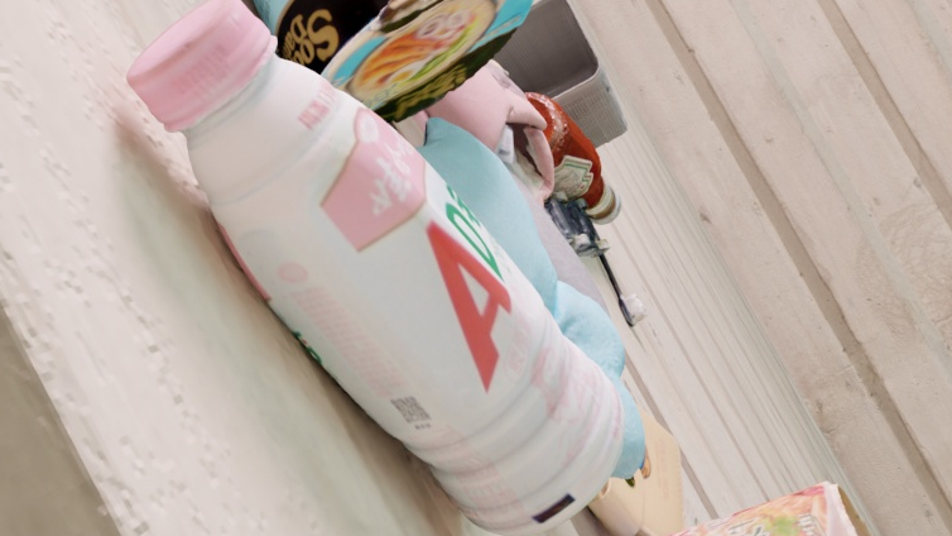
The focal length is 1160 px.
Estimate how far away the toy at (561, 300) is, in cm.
48.0
